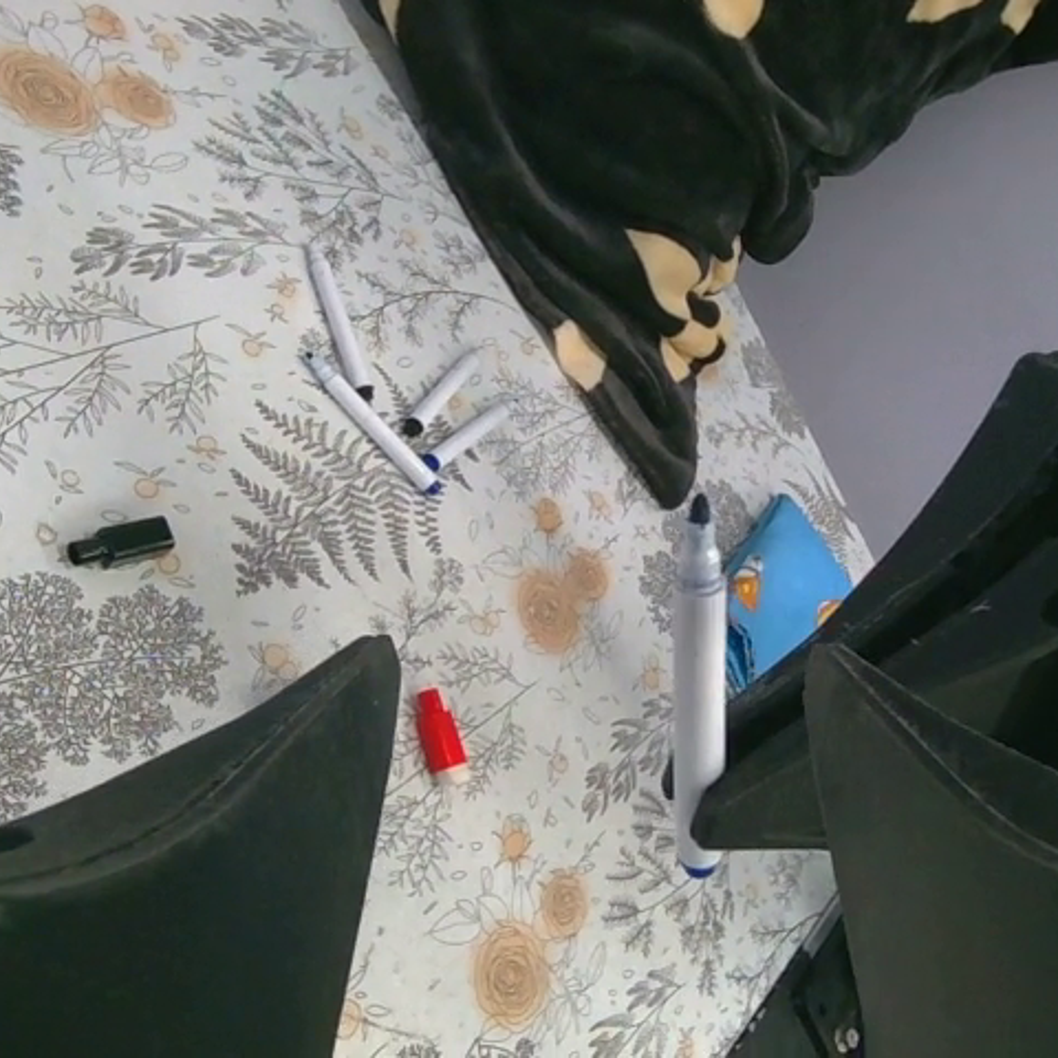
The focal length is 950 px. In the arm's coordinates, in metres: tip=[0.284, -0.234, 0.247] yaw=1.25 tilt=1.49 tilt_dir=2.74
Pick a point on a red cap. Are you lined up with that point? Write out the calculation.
Red cap: pixel (441, 748)
Going straight down, the gripper lands at: (69, 896)
Offset right in the image ≈ 0.122 m
Offset up in the image ≈ 0.080 m
Image right, in the arm's axes = (cos(yaw), sin(yaw)) = (cos(1.25), sin(1.25)) = (0.315, 0.949)
Image up, in the arm's axes = (-sin(yaw), cos(yaw)) = (-0.949, 0.315)
Move = offset right · image right + offset up · image up = 0.122 · (0.315, 0.949) + 0.080 · (-0.949, 0.315) = (-0.037, 0.141) m
New position = tip + move = (0.284, -0.234) + (-0.037, 0.141) = (0.247, -0.093) m
Distance to move = √((-0.037)² + 0.141²) = 0.146 m
Lined up (within 0.02 m)? 0.146 ≥ 0.02, so no
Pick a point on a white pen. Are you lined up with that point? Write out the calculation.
White pen: pixel (351, 358)
Going straight down, the gripper lands at: (69, 896)
Offset right in the image ≈ 0.046 m
Offset up in the image ≈ 0.249 m
Image right, in the arm's axes = (cos(yaw), sin(yaw)) = (cos(1.25), sin(1.25)) = (0.315, 0.949)
Image up, in the arm's axes = (-sin(yaw), cos(yaw)) = (-0.949, 0.315)
Move = offset right · image right + offset up · image up = 0.046 · (0.315, 0.949) + 0.249 · (-0.949, 0.315) = (-0.222, 0.122) m
New position = tip + move = (0.284, -0.234) + (-0.222, 0.122) = (0.062, -0.112) m
Distance to move = √((-0.222)² + 0.122²) = 0.253 m
Lined up (within 0.02 m)? 0.253 ≥ 0.02, so no
